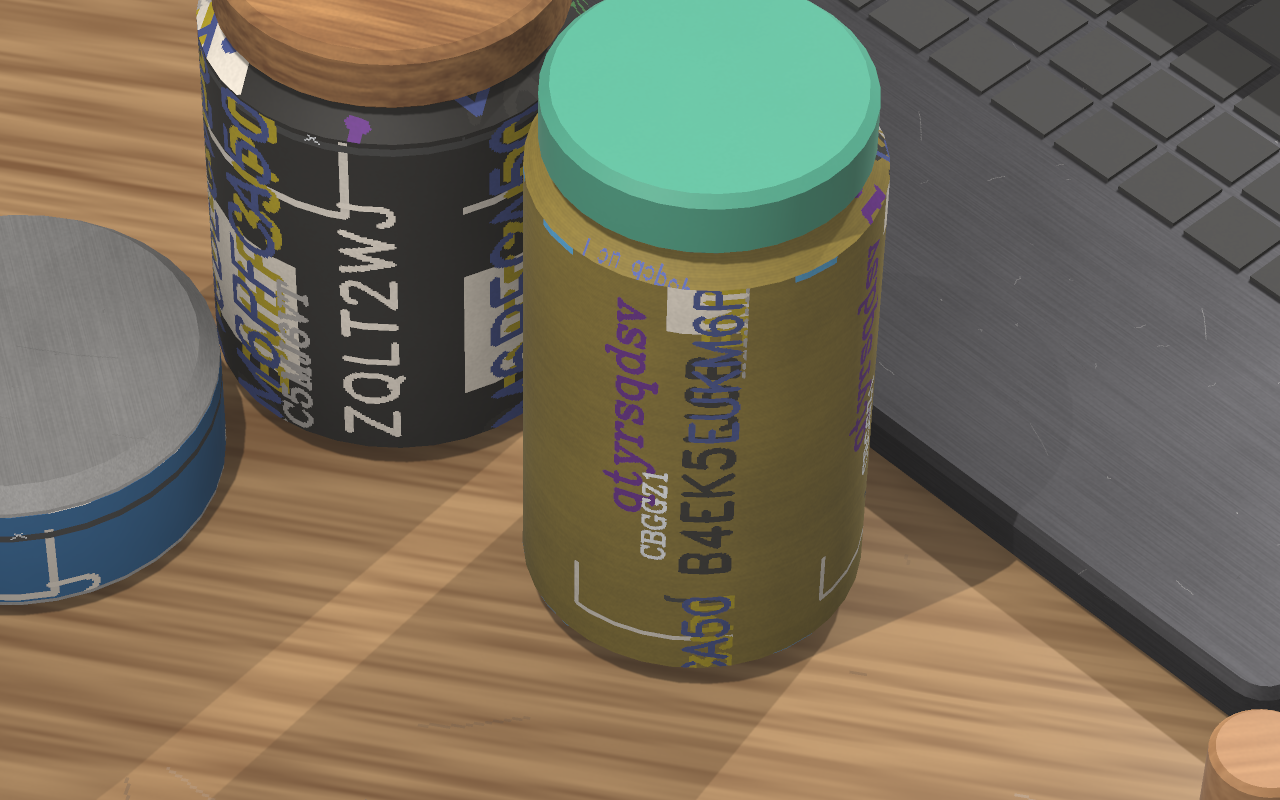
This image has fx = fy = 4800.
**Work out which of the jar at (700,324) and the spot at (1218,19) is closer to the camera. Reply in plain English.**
Out of the jar at (700,324) and the spot at (1218,19), closest to the camera is the jar at (700,324).

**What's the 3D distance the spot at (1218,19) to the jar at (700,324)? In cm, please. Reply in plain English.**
Straight-line distance, the spot at (1218,19) to the jar at (700,324): 24.2 centimeters.

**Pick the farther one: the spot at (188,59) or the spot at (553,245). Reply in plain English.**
Between the spot at (553,245) and the spot at (188,59), the one that lies farther from the camera is the spot at (188,59).

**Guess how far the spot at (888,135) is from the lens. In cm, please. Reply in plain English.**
Relative to the camera, the spot at (888,135) sits at a depth of 105.4 centimeters.

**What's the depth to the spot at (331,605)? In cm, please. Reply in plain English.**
Along the camera's viewing axis, the spot at (331,605) is 97.2 centimeters out.

